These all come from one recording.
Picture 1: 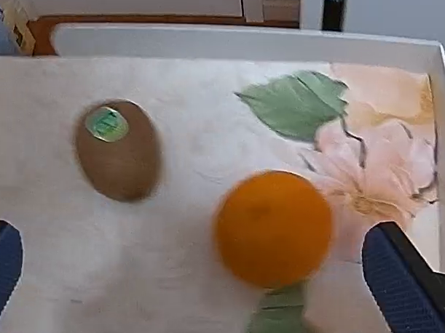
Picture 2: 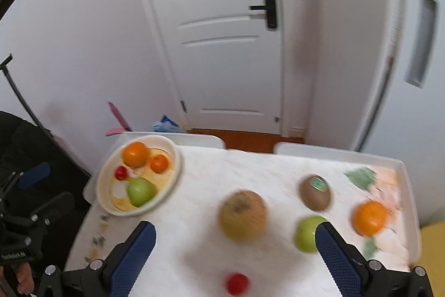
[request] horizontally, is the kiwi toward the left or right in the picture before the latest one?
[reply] left
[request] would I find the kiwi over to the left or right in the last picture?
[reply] right
